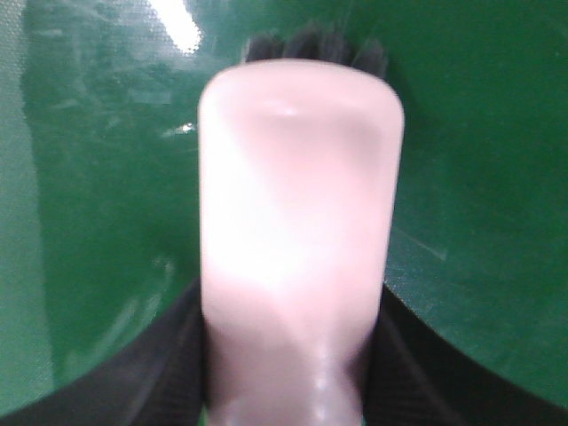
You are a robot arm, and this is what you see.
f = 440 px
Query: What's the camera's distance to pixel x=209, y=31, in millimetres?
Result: 126 millimetres.
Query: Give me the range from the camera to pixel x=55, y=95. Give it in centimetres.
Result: 13.6 centimetres.
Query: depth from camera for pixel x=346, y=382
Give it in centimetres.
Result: 7.0 centimetres.
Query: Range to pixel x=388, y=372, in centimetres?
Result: 9.7 centimetres.
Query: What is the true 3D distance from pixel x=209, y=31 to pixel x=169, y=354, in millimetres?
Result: 89 millimetres.
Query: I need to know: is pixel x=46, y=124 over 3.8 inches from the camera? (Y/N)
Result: Y.
